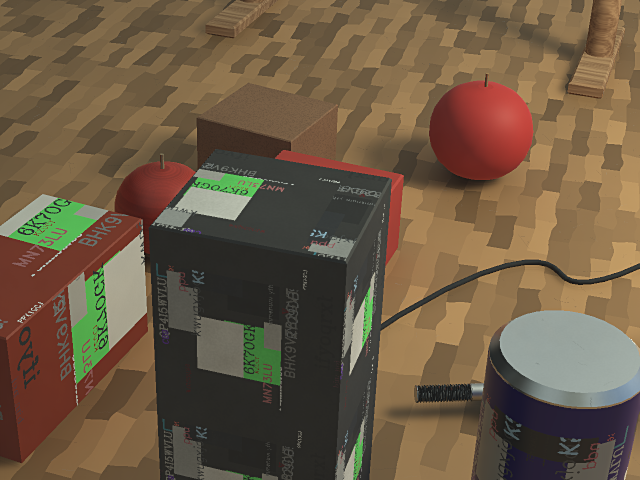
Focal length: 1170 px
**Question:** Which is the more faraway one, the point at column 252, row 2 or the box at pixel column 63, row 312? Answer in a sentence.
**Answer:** The point at column 252, row 2 is more distant.

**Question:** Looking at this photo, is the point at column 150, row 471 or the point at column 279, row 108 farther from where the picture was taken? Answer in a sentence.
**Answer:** The point at column 279, row 108 is further.

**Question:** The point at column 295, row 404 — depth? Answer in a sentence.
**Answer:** I'd estimate 42.2 centimeters.

